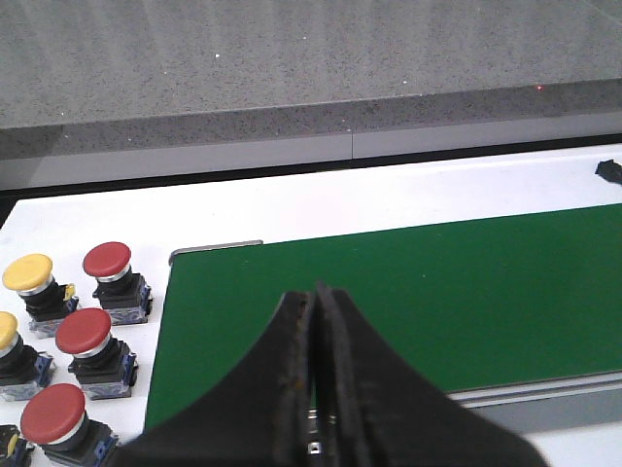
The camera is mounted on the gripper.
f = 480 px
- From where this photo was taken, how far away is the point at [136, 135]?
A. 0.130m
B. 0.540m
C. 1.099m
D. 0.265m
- B
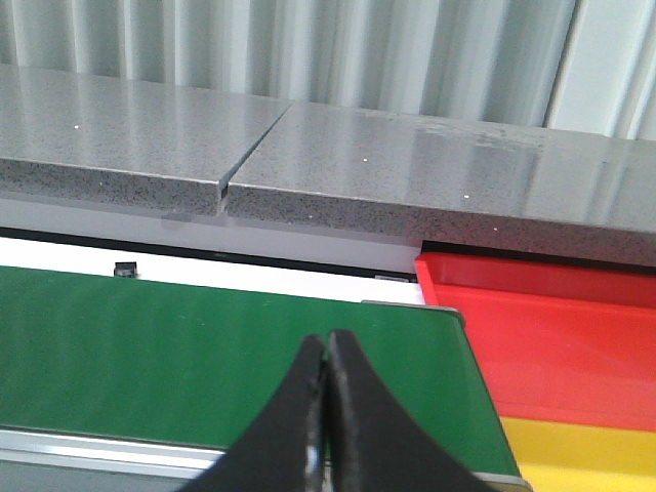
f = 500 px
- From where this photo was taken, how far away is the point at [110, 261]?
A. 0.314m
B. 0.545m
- B
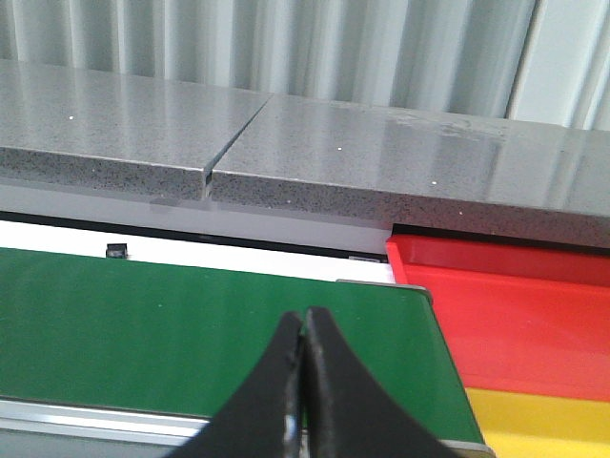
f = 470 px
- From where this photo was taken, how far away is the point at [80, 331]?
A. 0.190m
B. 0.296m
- B
